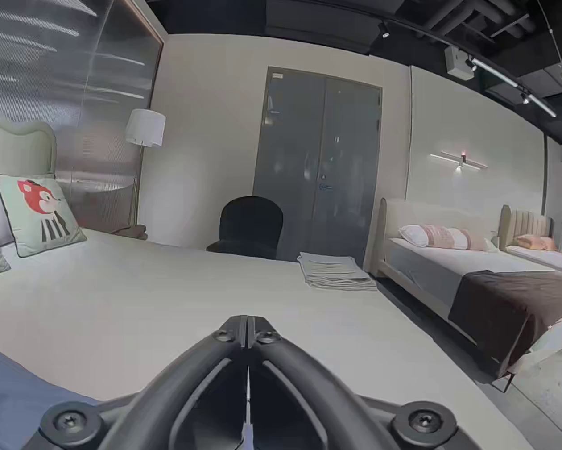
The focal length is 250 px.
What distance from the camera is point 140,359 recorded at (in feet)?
1.368

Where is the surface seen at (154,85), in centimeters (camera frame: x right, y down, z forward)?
(-150.8, -168.9, 248.6)

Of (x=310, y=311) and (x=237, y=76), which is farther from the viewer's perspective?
(x=237, y=76)

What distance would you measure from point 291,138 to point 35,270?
262.9 centimetres

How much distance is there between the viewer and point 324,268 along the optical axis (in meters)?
1.153

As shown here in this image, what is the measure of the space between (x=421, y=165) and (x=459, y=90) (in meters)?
1.456

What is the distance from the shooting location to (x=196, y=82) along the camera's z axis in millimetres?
2543

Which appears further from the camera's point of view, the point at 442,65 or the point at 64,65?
the point at 442,65

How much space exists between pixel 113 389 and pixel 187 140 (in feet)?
8.964

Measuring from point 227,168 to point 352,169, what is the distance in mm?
1442

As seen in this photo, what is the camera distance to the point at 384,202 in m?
2.835

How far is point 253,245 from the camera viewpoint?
5.991 ft

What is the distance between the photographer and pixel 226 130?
2.658m

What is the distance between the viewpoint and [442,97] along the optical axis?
2.790 metres

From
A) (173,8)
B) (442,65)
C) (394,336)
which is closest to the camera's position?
(394,336)

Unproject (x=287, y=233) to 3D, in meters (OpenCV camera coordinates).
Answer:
(0.080, 0.095, 2.904)

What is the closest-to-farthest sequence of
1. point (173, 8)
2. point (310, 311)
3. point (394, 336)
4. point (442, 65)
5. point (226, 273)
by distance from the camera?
point (394, 336) → point (310, 311) → point (226, 273) → point (173, 8) → point (442, 65)

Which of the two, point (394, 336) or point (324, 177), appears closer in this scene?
point (394, 336)

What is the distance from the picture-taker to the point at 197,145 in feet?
8.664

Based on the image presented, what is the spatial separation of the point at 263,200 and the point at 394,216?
5.335 feet

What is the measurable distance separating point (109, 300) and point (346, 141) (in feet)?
9.225

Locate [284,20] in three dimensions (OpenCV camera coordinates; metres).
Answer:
(0.103, -2.250, 2.212)

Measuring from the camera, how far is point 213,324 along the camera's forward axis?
2.025 ft
